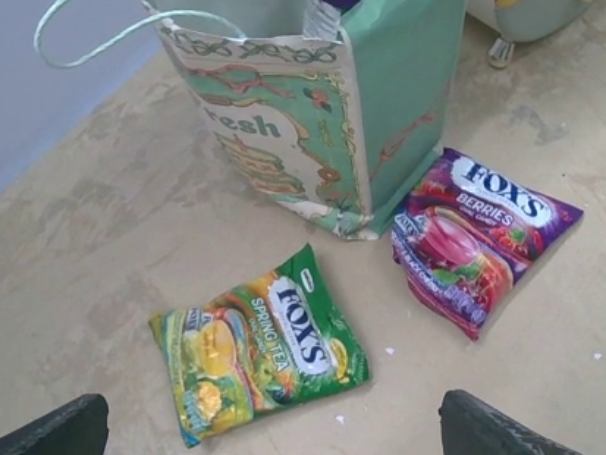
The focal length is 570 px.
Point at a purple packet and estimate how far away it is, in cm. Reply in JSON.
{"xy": [470, 229], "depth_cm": 48.2}
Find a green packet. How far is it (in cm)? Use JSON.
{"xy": [269, 347], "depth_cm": 47.4}
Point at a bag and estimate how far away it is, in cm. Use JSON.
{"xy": [330, 124], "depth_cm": 39.3}
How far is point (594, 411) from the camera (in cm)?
43.5
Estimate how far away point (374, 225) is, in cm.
52.8
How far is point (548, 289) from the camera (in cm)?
48.4
